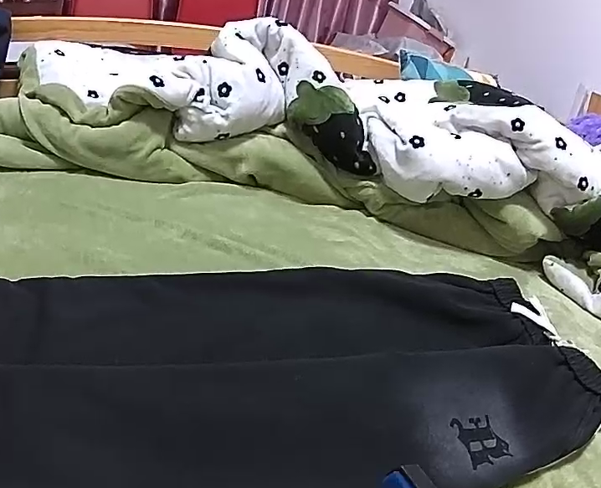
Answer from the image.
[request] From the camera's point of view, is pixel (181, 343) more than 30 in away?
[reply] no
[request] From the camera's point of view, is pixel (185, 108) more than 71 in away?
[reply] no
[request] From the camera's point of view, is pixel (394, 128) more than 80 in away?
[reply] no
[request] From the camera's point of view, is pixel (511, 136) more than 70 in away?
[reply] no
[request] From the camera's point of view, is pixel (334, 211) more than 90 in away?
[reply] no
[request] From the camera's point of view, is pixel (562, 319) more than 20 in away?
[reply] yes
